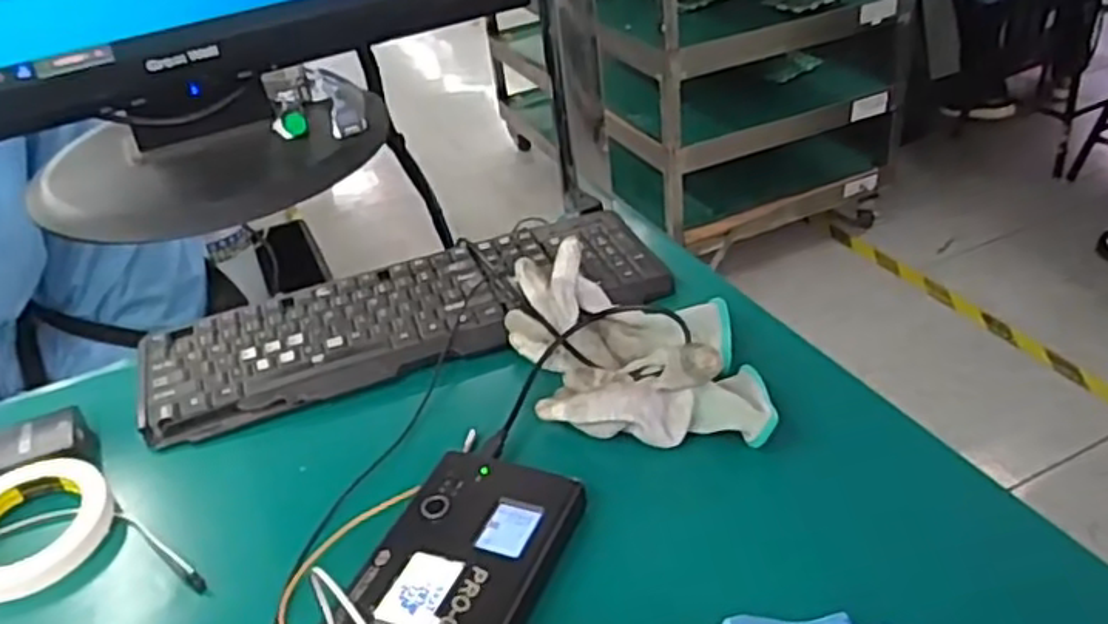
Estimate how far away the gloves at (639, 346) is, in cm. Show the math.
Opposite edges: (504, 320), (777, 413)
Actual span: about 21.1 cm
Span in the image = sqrt((777 - 504)^2 + (413 - 320)^2) = 288 px
Focal length: about 870 px
Distance from the camera = focal length * actual span / span in the image = 870 * 21.1 / 288 = 63.7 cm
